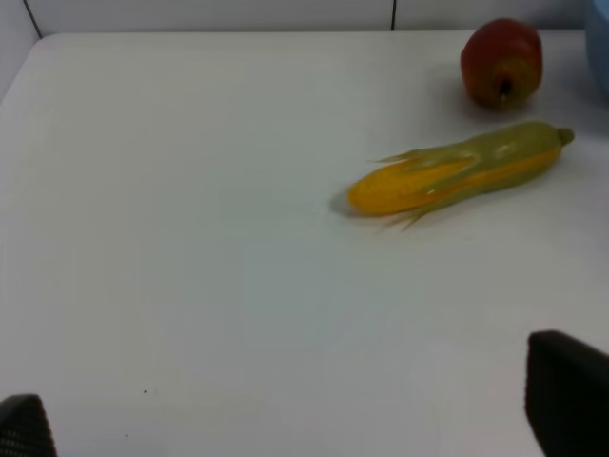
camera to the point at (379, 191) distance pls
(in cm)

That's 41.4 cm.

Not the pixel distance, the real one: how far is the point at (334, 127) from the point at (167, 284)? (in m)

I get 0.206 m.

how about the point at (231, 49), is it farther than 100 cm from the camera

No.

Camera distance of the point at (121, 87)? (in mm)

The point at (121, 87) sits about 552 mm away.

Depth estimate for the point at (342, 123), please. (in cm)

Maybe 51.3 cm.

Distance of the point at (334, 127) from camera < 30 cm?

No.

